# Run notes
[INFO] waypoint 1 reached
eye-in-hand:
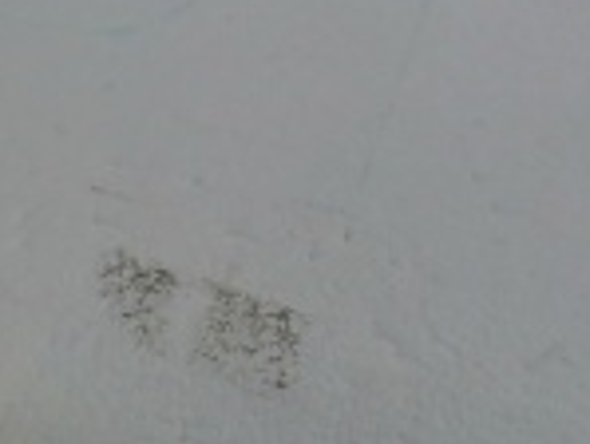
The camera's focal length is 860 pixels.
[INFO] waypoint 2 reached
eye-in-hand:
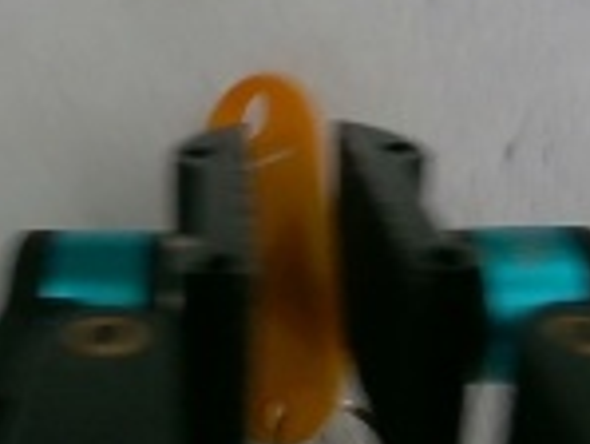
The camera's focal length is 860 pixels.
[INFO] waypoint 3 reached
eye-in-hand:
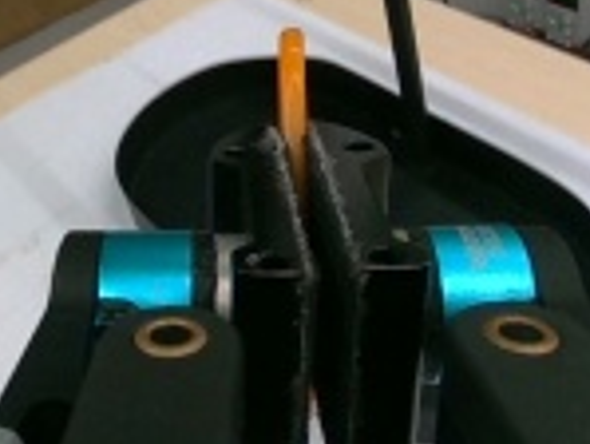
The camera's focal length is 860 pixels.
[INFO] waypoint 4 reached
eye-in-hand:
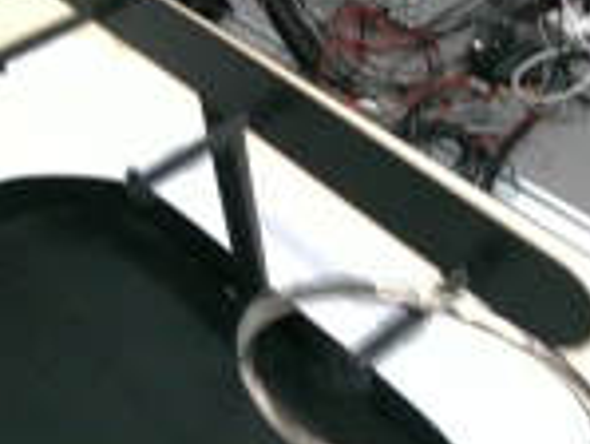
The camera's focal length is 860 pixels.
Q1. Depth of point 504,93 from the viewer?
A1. 139.2 centimetres

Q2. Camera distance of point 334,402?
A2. 34.5 centimetres

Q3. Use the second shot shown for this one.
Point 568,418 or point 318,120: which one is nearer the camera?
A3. point 568,418

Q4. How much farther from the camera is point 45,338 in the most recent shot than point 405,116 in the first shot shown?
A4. 13.0 centimetres

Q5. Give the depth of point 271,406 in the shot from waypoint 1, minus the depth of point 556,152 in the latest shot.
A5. -114.9 centimetres

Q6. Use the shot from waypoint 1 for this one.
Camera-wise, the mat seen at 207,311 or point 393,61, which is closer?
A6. the mat seen at 207,311

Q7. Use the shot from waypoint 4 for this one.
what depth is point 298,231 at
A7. 42.7 centimetres

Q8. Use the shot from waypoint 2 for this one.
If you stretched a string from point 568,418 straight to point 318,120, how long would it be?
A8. 6.6 centimetres

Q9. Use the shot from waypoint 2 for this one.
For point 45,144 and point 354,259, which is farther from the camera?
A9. point 45,144

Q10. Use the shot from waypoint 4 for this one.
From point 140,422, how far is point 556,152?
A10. 109.3 centimetres

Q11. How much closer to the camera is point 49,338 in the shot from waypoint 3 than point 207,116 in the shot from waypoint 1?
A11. 16.3 centimetres

